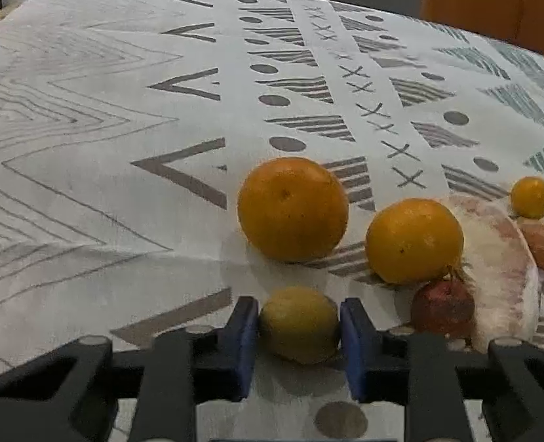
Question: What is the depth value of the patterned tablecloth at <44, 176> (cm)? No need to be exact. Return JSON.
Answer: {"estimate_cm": 20}

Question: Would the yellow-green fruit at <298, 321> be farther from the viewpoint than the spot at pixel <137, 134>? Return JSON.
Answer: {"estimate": false}

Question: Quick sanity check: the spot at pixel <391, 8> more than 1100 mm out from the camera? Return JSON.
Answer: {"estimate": true}

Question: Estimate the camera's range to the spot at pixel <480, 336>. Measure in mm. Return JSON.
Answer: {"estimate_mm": 173}

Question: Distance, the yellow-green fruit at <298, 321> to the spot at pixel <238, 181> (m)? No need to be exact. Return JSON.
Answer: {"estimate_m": 0.09}

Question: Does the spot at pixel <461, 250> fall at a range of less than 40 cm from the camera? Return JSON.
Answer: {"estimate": true}

